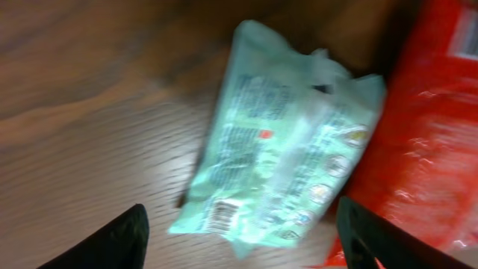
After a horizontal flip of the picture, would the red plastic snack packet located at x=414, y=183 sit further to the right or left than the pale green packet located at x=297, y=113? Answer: left
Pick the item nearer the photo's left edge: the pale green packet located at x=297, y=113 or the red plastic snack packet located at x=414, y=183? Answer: the pale green packet
